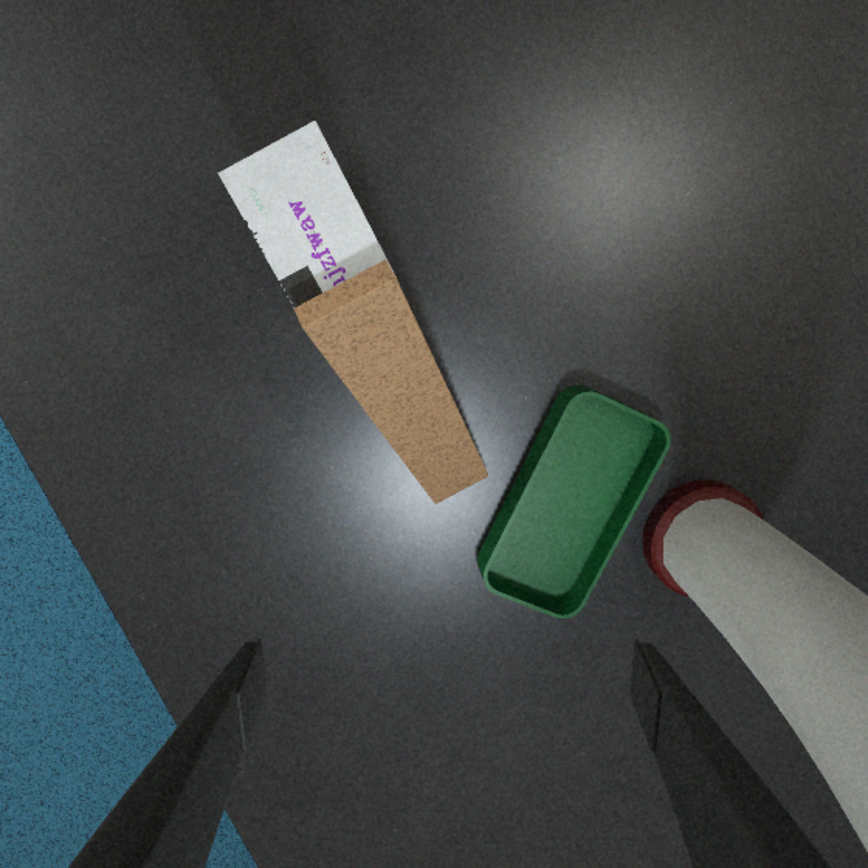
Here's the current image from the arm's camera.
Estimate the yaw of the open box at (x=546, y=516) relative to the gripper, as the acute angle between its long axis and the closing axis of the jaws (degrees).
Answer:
65°.
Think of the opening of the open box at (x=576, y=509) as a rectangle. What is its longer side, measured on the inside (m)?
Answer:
0.16 m.
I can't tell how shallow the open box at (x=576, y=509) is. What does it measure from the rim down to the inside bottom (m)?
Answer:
0.02 m.
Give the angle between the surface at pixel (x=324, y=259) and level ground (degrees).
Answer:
0°.
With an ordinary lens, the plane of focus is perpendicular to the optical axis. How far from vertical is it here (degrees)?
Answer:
75°.
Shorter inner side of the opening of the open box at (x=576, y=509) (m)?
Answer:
0.08 m.
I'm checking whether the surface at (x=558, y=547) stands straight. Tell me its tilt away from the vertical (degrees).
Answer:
90°.
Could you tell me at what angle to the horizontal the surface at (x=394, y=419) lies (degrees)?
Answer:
48°.
